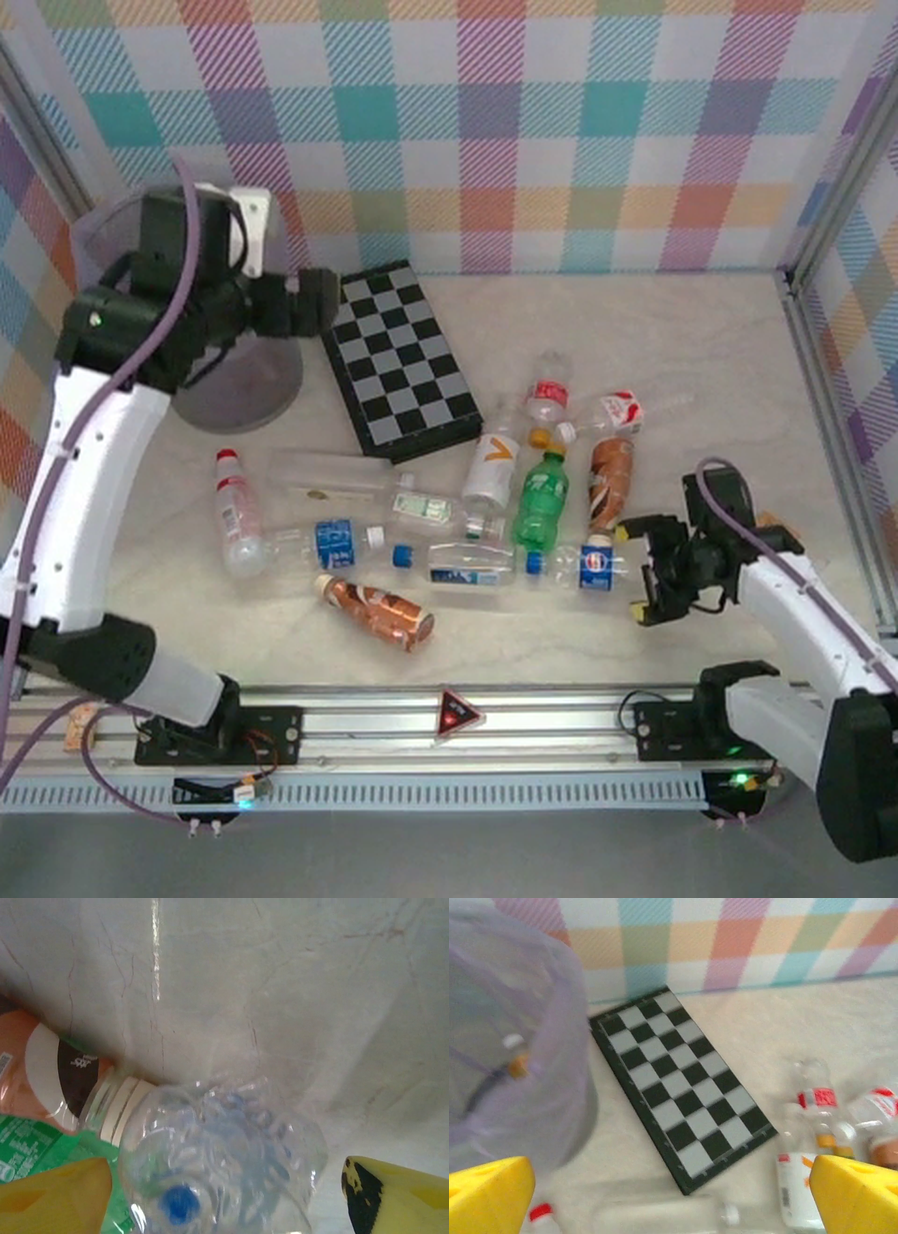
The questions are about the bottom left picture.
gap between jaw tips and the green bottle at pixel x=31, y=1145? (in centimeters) approx 12.9 centimeters
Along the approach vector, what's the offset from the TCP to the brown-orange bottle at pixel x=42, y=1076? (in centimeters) Roughly 2.7 centimeters.
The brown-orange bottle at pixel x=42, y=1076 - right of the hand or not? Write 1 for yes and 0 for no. 0
